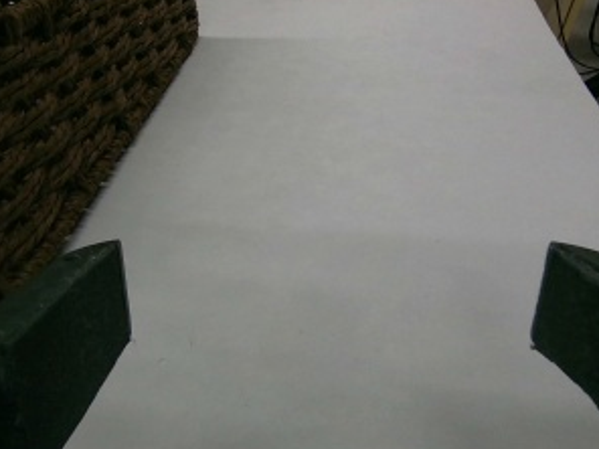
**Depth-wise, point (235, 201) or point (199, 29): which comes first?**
point (235, 201)

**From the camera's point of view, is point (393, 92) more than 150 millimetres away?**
yes

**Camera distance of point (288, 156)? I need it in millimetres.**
209 millimetres

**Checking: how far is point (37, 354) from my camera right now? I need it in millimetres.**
60 millimetres

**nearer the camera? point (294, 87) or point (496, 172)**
point (496, 172)

